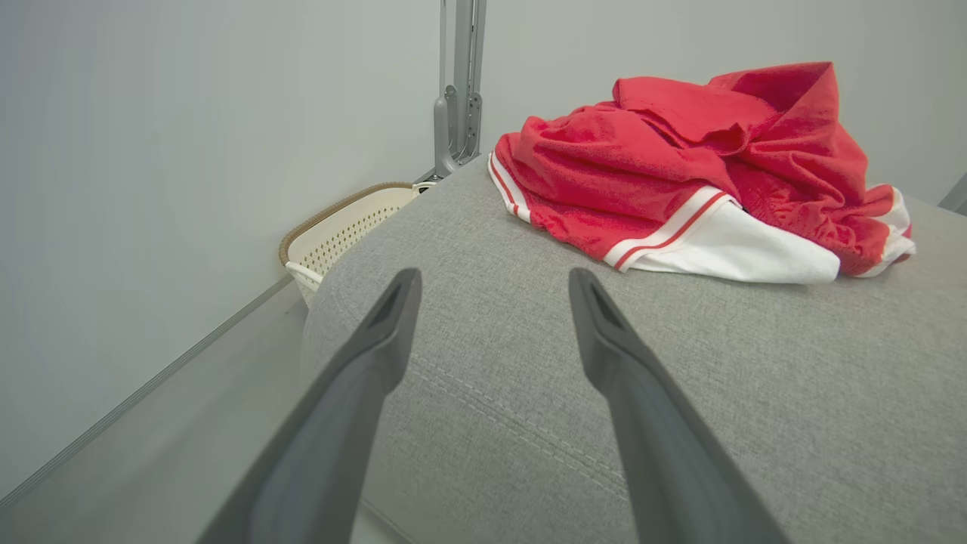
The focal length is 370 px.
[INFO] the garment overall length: 10.3 inches
